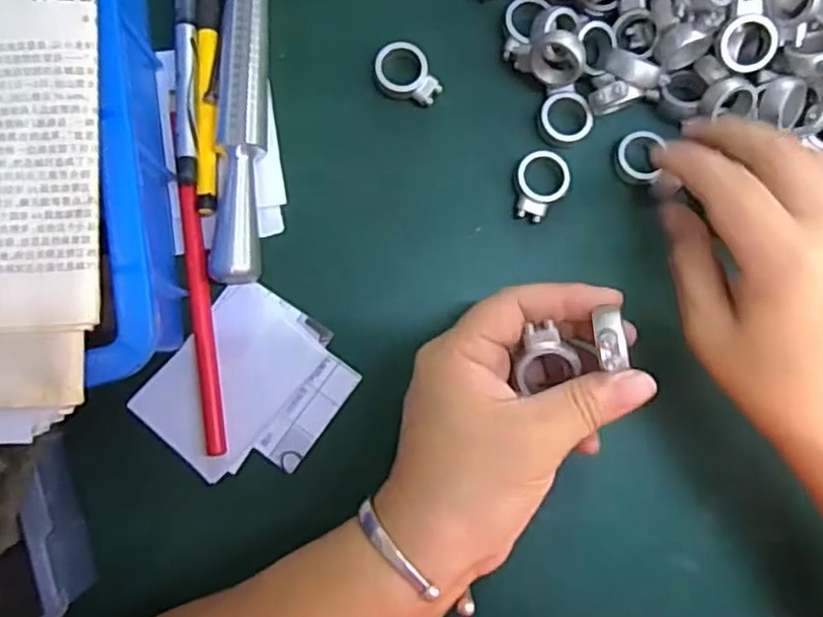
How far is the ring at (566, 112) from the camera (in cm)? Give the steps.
Edges: (565, 87), (565, 145)
Physical span ~ 2.9 cm
Apparent span = 145 - 87 = 58 px
Focal length ~ 680 px
Distance = focal length * physical span / apparent span = 680 * 2.9 / 58 = 34.0 cm
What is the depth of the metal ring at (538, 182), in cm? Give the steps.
Edges: (539, 149), (539, 223)
Physical span ~ 3.6 cm
Apparent span = 223 - 149 = 74 px
Distance = focal length * physical span / apparent span = 680 * 3.6 / 74 = 33.1 cm
